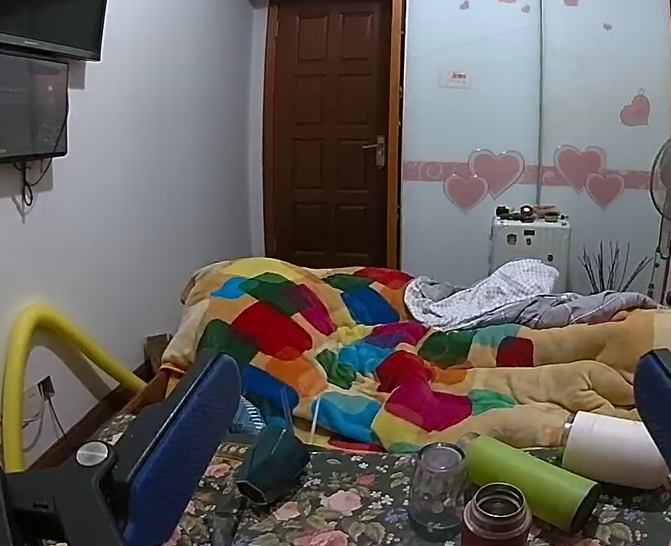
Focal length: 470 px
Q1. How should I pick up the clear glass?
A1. Grip it gently around its sides and lift it straight up, since it may be breakable.

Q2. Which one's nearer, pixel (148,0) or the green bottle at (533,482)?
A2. the green bottle at (533,482)

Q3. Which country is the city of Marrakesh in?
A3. Marrakesh is in Morocco.

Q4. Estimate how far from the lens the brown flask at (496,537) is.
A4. approx. 1.1 feet

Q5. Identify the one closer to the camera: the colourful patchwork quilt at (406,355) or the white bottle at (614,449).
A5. the white bottle

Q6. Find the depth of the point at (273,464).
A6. approx. 1.8 feet

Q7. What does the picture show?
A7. A bedroom with a colourful patchwork cover on the bed, a brown door, heart-decorated panels, and several bottles and containers on a floral surface in front of a gripper.

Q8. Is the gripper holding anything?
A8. No, its jaws are open and don't appear to be holding anything.

